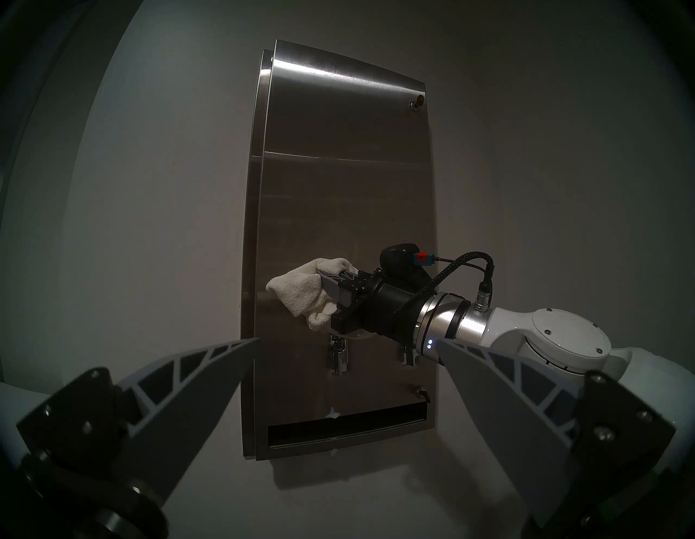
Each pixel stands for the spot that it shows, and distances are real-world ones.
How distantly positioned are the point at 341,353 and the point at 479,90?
0.77 metres

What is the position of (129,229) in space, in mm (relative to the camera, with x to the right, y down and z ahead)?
(-331, -62, 358)

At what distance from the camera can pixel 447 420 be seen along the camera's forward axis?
522 millimetres

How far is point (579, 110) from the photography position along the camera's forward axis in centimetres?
44.9

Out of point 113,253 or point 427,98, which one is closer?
point 113,253

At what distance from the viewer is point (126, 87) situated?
36.2 cm

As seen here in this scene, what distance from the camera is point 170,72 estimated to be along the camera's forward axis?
0.39m

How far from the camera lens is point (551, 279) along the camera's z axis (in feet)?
1.74

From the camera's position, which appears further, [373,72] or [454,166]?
[454,166]

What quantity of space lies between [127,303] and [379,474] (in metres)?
0.53

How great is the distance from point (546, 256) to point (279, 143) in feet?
1.93

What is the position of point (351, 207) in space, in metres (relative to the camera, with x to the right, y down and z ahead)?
(0.009, -0.101, 0.421)

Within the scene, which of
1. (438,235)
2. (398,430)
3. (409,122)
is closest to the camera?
(398,430)

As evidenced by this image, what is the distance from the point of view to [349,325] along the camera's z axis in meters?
0.31

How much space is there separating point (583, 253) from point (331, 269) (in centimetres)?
51.6

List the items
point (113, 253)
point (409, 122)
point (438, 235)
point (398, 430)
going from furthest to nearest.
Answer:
1. point (438, 235)
2. point (409, 122)
3. point (398, 430)
4. point (113, 253)

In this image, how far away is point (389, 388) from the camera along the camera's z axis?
0.42m

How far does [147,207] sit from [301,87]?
31.4 cm

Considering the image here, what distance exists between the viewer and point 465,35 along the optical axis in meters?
0.66

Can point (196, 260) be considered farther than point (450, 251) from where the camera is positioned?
No

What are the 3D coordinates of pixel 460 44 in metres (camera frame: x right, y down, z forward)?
(0.328, -0.654, 0.647)

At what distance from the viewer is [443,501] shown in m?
0.51

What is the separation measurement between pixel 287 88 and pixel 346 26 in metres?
0.30
